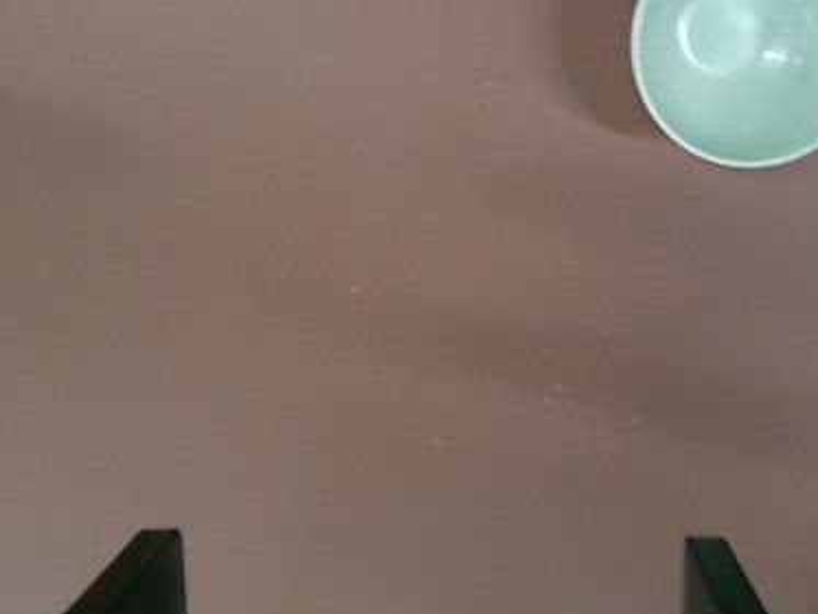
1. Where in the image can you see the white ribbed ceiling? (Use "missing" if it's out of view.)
missing
